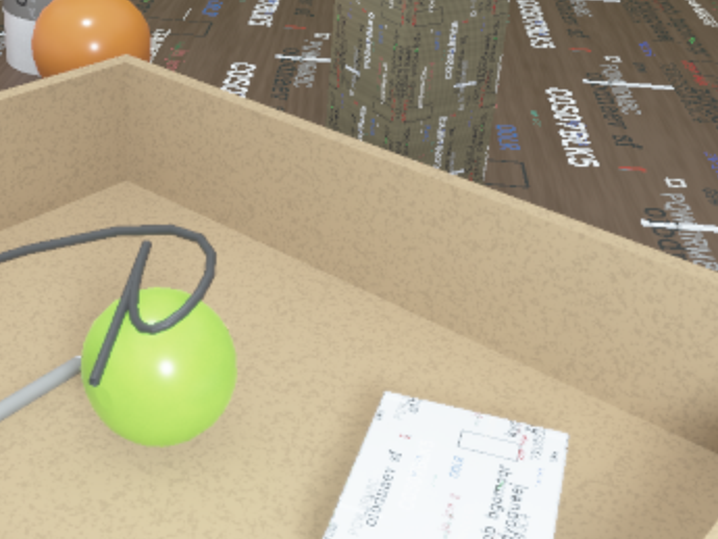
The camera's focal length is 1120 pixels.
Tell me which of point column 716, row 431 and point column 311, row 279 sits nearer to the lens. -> point column 716, row 431
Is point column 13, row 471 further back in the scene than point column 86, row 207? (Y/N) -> N
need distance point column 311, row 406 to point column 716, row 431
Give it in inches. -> 6.4 in
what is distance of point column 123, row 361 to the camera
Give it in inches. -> 15.9 in
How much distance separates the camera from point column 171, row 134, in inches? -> 23.6 in
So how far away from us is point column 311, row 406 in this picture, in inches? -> 18.4 in
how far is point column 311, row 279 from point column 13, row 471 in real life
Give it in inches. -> 7.4 in
